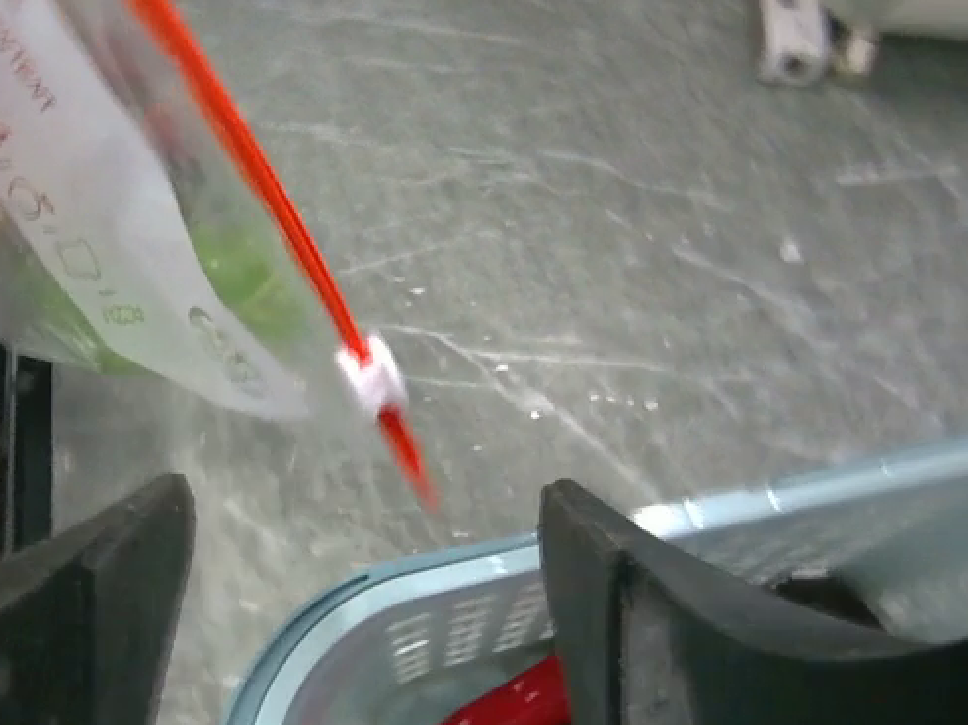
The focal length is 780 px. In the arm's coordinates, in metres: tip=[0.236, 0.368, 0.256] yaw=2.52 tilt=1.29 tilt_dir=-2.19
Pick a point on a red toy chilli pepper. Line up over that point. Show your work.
Red toy chilli pepper: pixel (524, 710)
Going straight down, the gripper lands at: (391, 564)
Error right in the image ≈ 0.052 m
Error up in the image ≈ -0.034 m
Image right, in the arm's axes = (cos(yaw), sin(yaw)) = (cos(2.52), sin(2.52)) = (-0.813, 0.582)
Image up, in the arm's axes = (-sin(yaw), cos(yaw)) = (-0.582, -0.813)
Move = error right × image right + error up × image up = 0.052 × (-0.813, 0.582) + (-0.034) × (-0.582, -0.813) = (-0.022, 0.058) m
New position = tip + move = (0.236, 0.368) + (-0.022, 0.058) = (0.214, 0.426) m
Distance to move = √((-0.022)² + 0.058²) = 0.062 m
Lined up already (within 0.02 m)? 0.062 ≥ 0.02, so no
